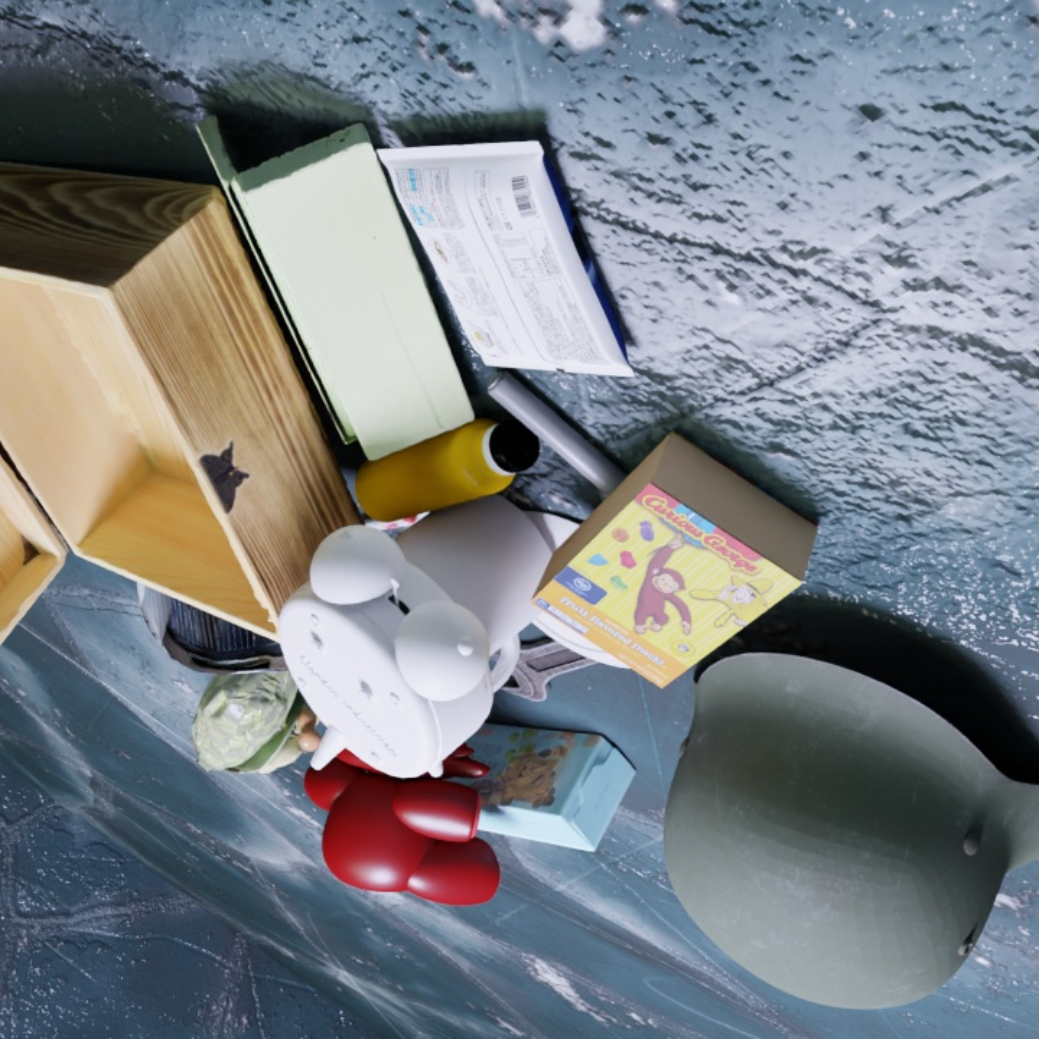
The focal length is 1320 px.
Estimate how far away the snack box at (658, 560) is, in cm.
69.5
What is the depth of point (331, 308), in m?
0.647
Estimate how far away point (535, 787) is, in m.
1.030
